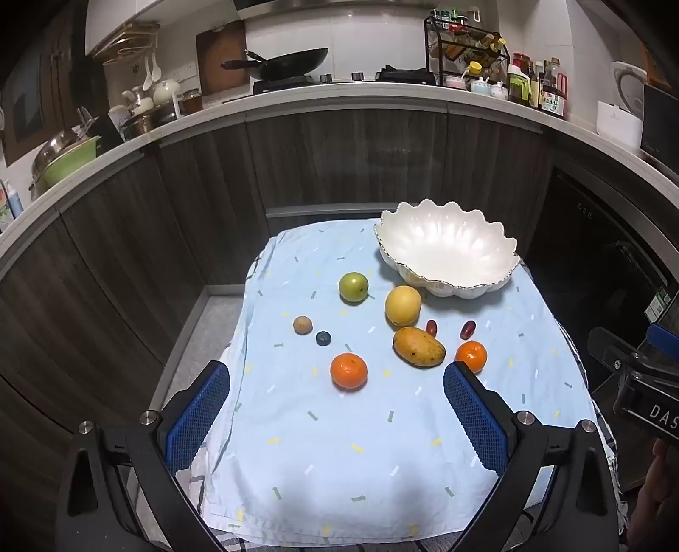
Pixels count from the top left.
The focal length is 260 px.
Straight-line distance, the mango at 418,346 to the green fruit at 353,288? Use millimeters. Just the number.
141
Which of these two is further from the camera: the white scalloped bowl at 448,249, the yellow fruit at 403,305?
white scalloped bowl
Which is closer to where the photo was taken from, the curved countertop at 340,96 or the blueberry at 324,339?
blueberry
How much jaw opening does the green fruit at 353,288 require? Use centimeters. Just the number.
4.9
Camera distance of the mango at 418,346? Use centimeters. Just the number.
32.7
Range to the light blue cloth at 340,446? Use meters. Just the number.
0.265
